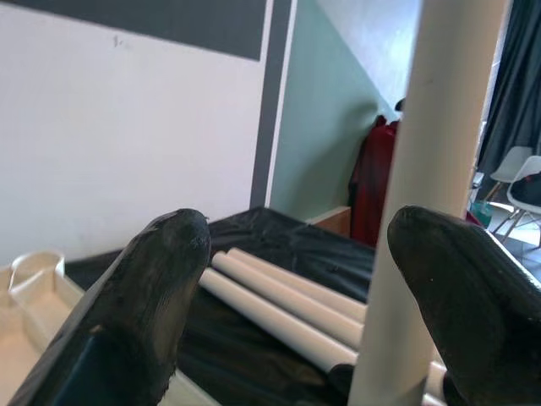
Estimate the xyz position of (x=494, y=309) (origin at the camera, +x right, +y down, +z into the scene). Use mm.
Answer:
(40, 19, 61)

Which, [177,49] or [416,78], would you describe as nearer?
[416,78]

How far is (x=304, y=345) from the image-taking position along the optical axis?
1.239 ft

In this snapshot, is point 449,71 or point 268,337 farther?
point 268,337

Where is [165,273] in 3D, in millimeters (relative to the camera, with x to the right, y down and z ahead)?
(-22, 14, 69)

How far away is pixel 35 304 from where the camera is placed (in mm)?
384

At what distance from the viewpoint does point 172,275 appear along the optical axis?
0.233 ft

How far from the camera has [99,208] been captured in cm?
60.7

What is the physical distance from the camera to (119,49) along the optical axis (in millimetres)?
565

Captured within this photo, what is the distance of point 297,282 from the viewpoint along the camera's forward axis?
51.5 centimetres

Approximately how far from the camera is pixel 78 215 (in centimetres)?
57.8

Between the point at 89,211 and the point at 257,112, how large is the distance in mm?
486

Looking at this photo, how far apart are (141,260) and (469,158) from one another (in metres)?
0.123

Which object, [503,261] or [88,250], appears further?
[88,250]

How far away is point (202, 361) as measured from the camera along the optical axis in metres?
0.365

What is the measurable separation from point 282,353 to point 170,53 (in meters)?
0.559

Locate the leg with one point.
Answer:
(430, 168)

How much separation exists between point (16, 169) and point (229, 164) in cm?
46.5
